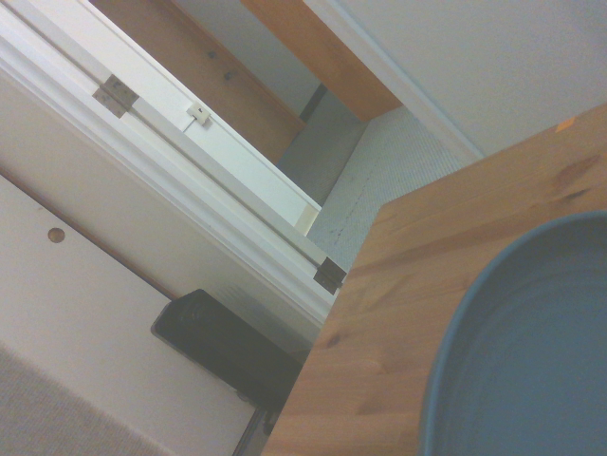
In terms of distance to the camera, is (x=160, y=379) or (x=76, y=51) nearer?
(x=76, y=51)

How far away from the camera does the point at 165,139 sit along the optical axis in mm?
1831

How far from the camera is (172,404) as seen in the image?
2.158 metres

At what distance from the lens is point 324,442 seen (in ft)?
1.942

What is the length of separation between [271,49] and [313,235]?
256.1cm

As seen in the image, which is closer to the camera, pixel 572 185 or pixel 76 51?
pixel 572 185

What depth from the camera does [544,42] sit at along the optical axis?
0.905 m

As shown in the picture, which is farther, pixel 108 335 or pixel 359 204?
pixel 359 204

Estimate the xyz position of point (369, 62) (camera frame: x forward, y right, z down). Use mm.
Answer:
(1068, 127, -322)

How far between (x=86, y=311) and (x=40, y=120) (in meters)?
0.734

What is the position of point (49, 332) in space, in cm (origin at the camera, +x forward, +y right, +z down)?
(201.3, -87.2, 33.8)

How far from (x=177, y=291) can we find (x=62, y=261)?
430 millimetres

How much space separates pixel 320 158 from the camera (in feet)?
14.521

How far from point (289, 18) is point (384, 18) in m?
3.061

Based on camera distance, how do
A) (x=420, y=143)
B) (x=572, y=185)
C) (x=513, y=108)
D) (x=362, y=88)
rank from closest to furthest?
(x=572, y=185) → (x=513, y=108) → (x=420, y=143) → (x=362, y=88)

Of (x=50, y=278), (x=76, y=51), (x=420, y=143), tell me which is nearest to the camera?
(x=76, y=51)

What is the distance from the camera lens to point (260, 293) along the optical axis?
1919mm

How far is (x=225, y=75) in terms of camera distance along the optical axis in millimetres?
5197

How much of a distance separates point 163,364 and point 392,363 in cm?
173.0

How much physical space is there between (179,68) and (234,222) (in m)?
3.578

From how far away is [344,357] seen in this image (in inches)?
26.51

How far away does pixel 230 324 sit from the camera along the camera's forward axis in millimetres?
1896

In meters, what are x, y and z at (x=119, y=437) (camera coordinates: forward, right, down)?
(0.622, -0.194, 0.217)
